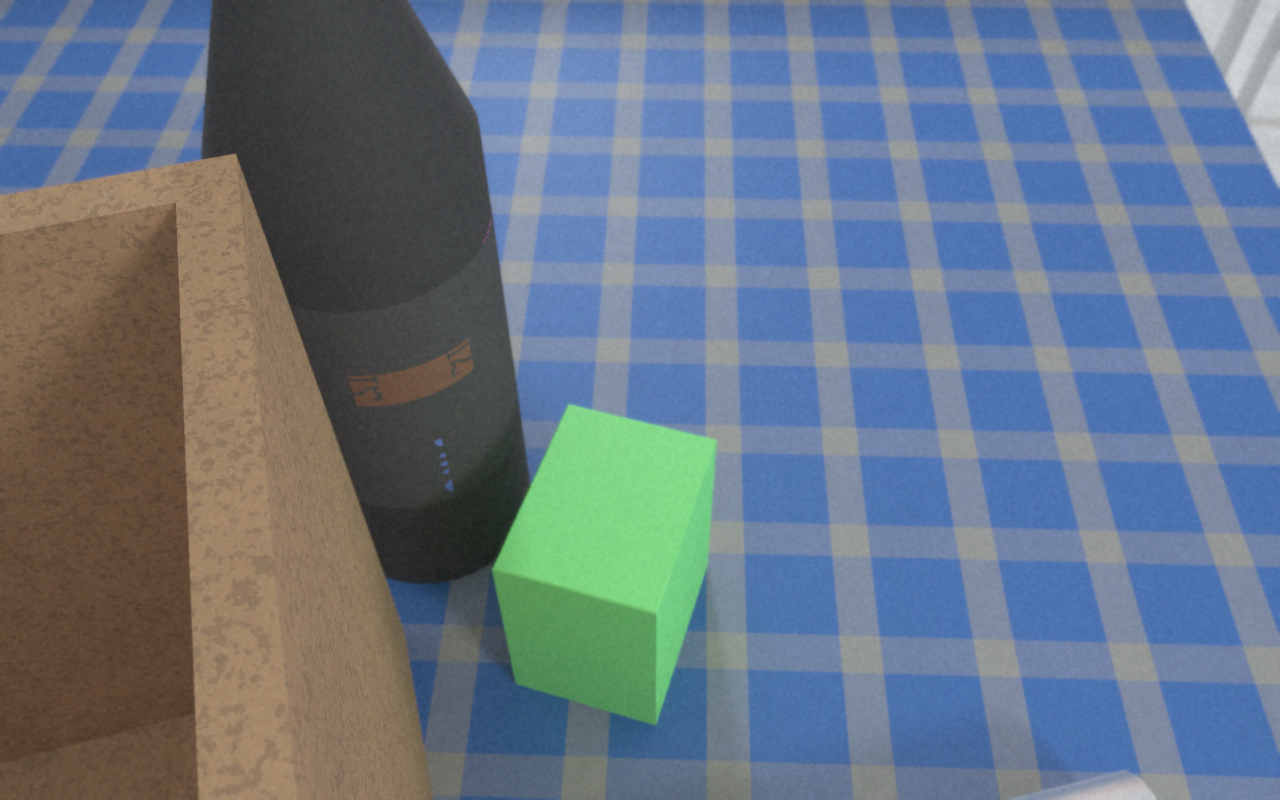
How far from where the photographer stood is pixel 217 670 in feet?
0.43

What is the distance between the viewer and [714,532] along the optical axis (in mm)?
344

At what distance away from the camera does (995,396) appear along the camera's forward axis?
0.38 metres

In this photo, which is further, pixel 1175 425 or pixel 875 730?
pixel 1175 425

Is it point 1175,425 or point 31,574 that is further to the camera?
point 1175,425

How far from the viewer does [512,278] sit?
415 mm

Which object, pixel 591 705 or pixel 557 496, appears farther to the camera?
pixel 591 705

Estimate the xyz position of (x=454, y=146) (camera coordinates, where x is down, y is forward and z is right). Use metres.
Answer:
(-0.053, 0.235, -0.039)

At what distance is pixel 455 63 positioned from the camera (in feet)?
1.65

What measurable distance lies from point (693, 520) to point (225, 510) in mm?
153

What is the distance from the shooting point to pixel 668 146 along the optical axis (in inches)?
18.25

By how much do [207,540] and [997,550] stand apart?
25.6 centimetres

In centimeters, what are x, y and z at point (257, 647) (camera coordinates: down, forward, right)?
(2.9, 13.3, -4.5)

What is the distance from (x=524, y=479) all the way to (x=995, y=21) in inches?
13.21

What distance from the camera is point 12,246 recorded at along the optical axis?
0.18 meters

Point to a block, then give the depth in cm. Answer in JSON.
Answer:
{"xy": [607, 561], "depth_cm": 26.6}

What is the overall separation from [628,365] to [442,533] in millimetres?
102

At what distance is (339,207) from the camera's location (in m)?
0.22
